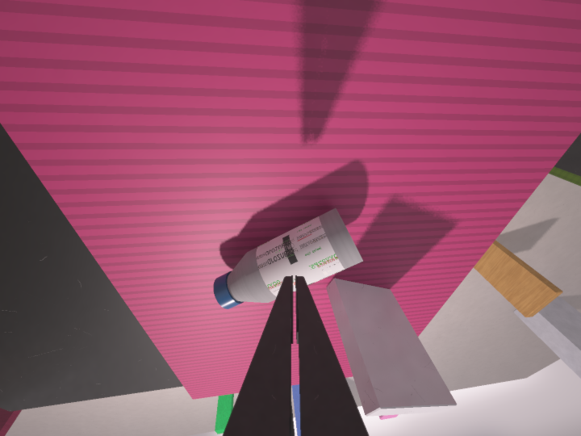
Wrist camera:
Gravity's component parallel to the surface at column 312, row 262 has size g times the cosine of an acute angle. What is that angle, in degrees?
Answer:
63°
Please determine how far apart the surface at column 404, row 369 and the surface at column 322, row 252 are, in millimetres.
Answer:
134 millimetres
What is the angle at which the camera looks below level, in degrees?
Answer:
53°
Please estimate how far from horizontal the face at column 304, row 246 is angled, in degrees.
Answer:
59°
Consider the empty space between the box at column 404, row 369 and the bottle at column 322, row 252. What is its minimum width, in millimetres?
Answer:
53 millimetres
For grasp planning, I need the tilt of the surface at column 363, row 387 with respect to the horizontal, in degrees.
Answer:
90°
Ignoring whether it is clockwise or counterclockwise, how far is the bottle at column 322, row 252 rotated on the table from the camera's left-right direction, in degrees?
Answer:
28°
